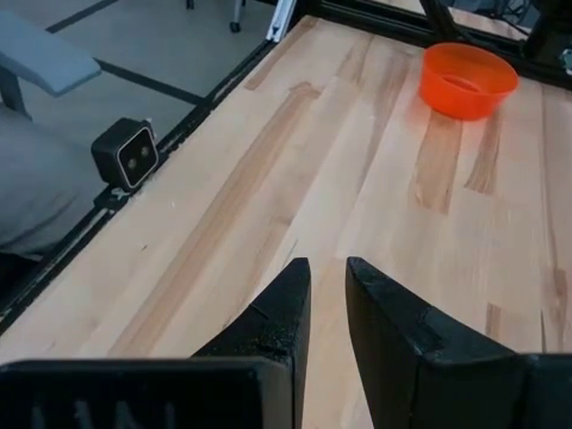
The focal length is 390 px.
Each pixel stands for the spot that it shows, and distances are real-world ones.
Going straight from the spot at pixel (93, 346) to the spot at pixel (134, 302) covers 1.5in.
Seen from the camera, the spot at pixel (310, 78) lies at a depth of 19.6in.
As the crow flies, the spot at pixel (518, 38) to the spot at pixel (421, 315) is 27.8in.
